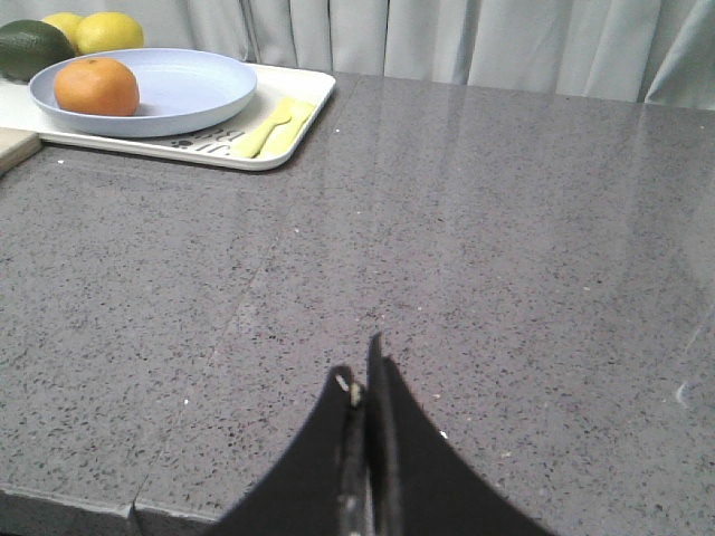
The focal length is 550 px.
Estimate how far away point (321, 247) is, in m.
0.408
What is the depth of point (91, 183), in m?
0.464
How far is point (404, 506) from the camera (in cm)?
6.6
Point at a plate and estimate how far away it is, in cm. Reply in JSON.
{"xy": [192, 89], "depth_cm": 65.5}
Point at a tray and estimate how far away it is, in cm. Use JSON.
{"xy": [205, 145], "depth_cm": 53.1}
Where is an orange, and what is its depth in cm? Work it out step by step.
Position in the image: (97, 86)
Edges: (97, 57), (97, 114)
Size in the image = 114 - 57 = 57 px
True size ≈ 5.7 cm
Depth = focal length × true size / size in the image = 550 × 5.7 / 57 = 55.0 cm
